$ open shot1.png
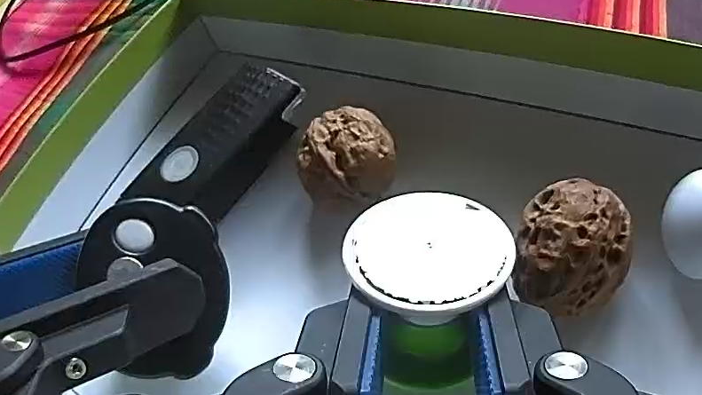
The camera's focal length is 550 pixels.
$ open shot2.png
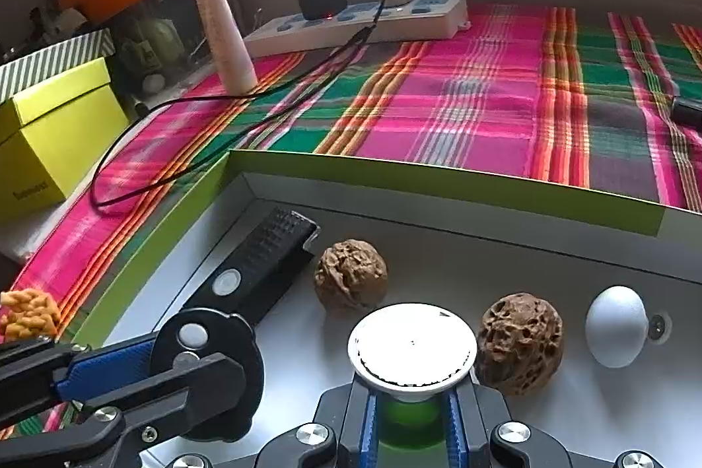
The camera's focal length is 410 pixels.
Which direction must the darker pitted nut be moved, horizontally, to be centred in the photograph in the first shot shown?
Left.
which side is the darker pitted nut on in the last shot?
Right.
